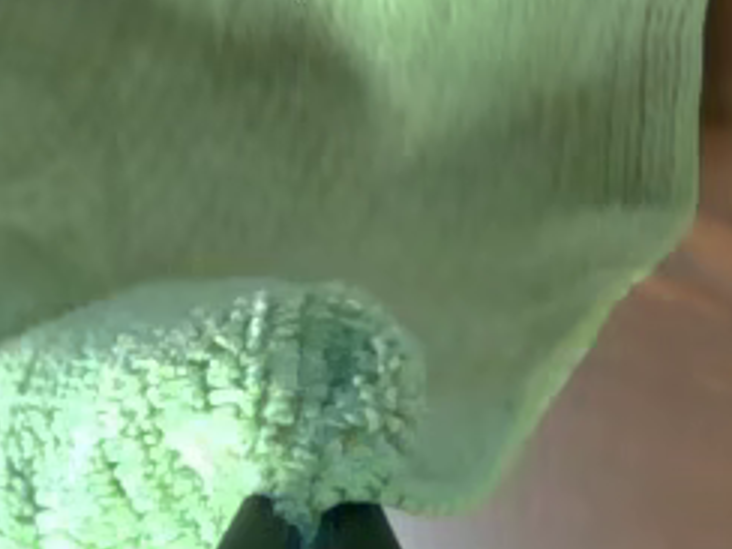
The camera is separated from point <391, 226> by 27.4 cm.
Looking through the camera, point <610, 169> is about 26.5 cm away.
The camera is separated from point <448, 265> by 26.6 cm.
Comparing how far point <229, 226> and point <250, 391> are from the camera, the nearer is point <250, 391>.
